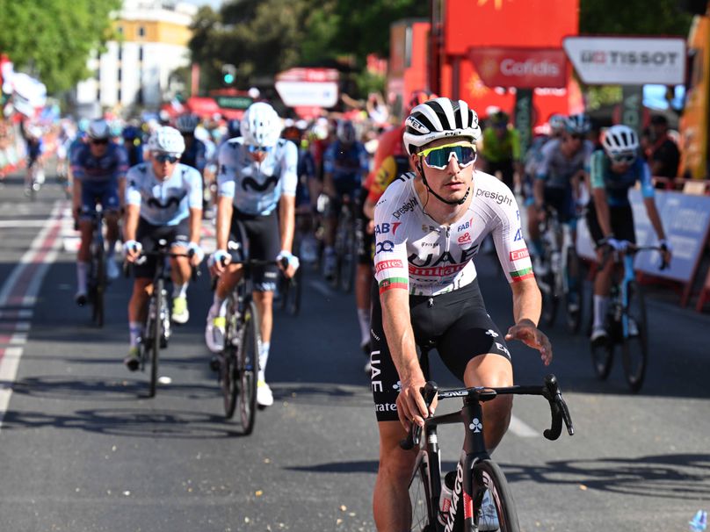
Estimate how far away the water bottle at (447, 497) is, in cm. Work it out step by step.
Endpoints: (451, 471), (445, 525)
Physical size ≈ 18.7 cm
Size in pixels = √((451 - 445)² + (525 - 471)²) = 54 px
Focal length ≈ 1400 px
Distance = focal length × physical size / size in pixels = 1400 × 18.7 / 54 = 484.8 cm
